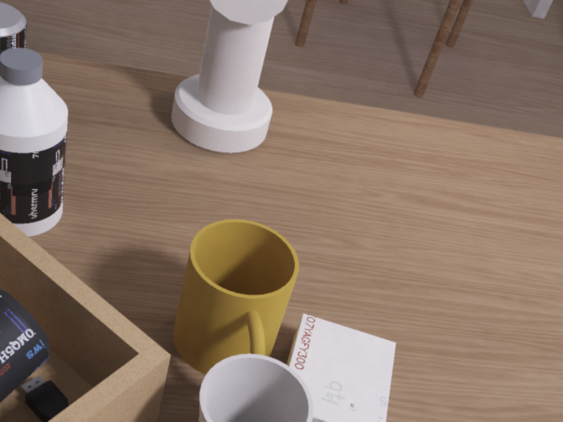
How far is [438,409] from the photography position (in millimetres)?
606

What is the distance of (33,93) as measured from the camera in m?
0.579

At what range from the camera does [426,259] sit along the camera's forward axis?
28.91 inches

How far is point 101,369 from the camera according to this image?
529mm

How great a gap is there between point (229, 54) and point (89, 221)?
203 mm

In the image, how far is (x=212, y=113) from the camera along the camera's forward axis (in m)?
0.774

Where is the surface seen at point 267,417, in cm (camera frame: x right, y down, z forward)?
(-0.9, 13.8, 52.6)

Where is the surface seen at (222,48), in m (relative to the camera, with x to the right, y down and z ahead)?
(-0.055, -0.152, 0.733)

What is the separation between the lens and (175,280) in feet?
2.115

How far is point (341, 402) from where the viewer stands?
1.814 ft

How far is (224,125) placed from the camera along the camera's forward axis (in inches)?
30.09

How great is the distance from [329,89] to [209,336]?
1.686 meters

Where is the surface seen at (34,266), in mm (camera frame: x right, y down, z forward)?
(-165, 37, 526)

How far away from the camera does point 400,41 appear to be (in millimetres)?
2489

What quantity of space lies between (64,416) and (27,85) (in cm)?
25.3

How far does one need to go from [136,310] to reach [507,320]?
1.067ft
